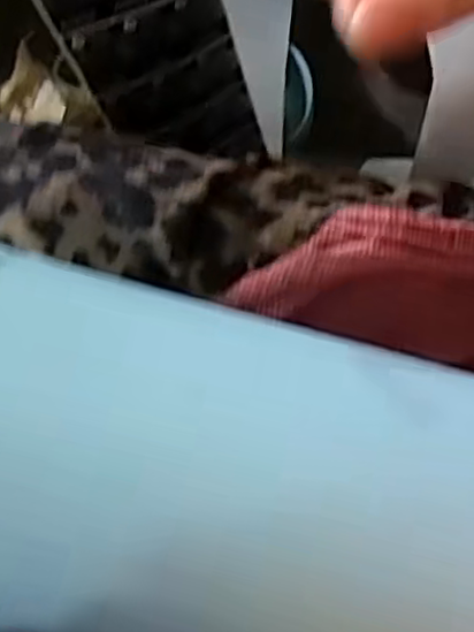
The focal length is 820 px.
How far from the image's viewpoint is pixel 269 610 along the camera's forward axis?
30.1cm

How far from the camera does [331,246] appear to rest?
37.4 centimetres

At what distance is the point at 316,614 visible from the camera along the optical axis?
0.305 metres

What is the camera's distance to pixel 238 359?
0.324 metres

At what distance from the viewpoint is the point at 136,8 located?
1.496 ft

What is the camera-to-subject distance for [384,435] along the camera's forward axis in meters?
0.311

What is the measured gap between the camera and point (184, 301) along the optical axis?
347mm

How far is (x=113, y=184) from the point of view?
377 millimetres

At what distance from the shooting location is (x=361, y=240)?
377mm
